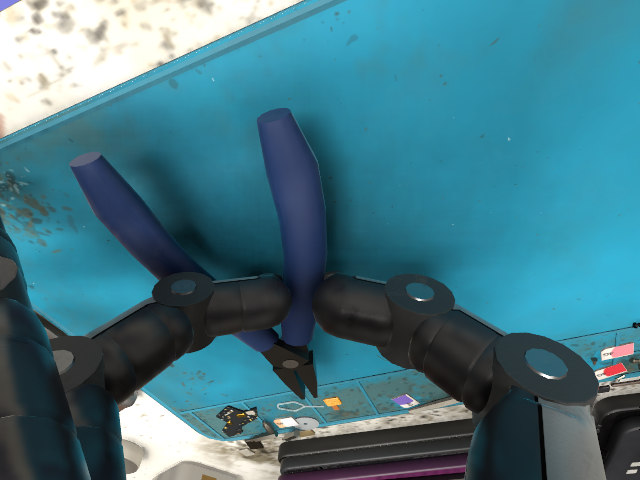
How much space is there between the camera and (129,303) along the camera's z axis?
0.159 metres

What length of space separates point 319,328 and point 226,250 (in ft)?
0.178

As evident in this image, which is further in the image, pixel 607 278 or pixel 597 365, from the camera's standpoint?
pixel 597 365

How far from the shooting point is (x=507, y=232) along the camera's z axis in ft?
0.433

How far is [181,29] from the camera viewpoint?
96mm

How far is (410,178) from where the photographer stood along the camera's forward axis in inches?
4.69

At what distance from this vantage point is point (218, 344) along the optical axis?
0.177 m

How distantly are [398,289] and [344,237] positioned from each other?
3.1 cm

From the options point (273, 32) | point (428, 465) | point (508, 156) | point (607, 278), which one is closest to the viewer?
point (273, 32)

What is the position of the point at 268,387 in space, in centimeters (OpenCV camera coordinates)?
(-2.6, 7.3, 20.0)

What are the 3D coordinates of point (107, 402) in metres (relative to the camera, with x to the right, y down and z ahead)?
(-0.042, 0.032, 0.079)

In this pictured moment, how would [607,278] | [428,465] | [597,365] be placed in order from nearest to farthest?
[607,278], [597,365], [428,465]

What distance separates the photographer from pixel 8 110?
11.0cm

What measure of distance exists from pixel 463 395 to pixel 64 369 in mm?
87

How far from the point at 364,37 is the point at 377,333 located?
0.074 metres

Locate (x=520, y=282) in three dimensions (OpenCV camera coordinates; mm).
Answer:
(74, 16, 147)

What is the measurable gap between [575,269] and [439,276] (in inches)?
1.87

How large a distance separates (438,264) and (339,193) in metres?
0.047

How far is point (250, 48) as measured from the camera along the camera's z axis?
0.315 feet

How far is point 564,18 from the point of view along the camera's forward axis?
0.298 feet

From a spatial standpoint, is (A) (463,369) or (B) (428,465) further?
(B) (428,465)

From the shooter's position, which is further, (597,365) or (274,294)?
(597,365)

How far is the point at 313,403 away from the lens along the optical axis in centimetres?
21.0
